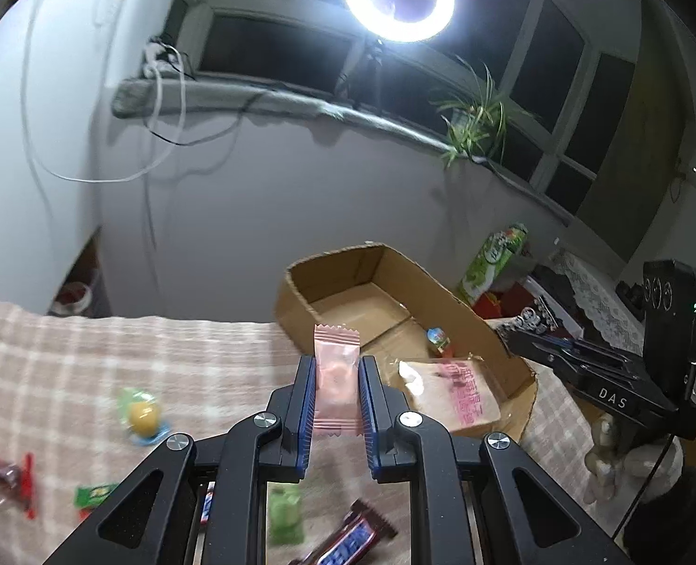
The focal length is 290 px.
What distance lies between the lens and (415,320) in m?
0.357

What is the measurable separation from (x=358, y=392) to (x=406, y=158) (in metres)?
0.614

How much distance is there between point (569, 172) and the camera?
5.135 ft

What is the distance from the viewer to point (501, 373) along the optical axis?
28.9 centimetres

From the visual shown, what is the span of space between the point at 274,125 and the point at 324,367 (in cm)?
52.0

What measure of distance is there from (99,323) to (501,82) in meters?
1.926

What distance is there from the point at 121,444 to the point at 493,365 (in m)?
0.371

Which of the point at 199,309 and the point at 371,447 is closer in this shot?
the point at 371,447

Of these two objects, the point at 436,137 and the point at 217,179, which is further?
the point at 436,137

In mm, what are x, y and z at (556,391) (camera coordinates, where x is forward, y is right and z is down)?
(337, 327, 166)

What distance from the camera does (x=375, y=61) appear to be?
507 millimetres

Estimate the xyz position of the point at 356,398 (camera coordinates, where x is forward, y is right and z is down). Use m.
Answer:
(0.114, 0.004, 0.049)

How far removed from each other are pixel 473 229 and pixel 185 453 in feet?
2.962

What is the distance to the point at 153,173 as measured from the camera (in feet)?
1.509

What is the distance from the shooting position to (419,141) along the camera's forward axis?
59.3 centimetres

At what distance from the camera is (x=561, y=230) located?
3.132ft

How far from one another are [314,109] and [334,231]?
0.974ft

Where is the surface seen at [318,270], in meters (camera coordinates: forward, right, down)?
(0.297, -0.031, -0.013)

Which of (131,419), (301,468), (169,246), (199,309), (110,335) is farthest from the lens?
(199,309)

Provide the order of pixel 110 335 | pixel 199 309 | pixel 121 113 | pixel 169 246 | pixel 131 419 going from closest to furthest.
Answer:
pixel 131 419 → pixel 110 335 → pixel 121 113 → pixel 169 246 → pixel 199 309

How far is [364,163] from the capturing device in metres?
0.596

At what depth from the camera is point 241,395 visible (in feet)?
0.690

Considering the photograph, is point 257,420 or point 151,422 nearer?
point 257,420
